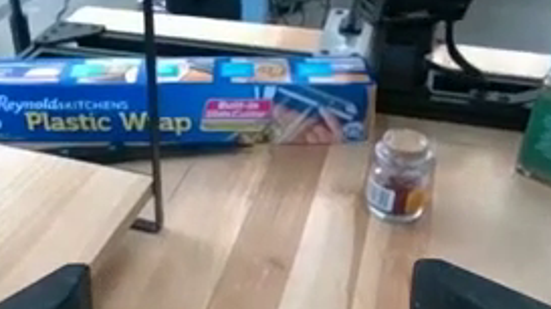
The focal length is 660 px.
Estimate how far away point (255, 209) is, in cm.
49.9
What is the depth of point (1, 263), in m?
0.388
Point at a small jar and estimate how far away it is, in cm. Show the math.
Pixel: (400, 178)
Endpoints: (400, 130), (400, 221)
Span in the image = 221 - 130 = 91 px
Physical span ~ 6.6 cm
Distance = focal length * physical span / span in the image = 660 * 6.6 / 91 = 47.9 cm
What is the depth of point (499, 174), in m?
0.524
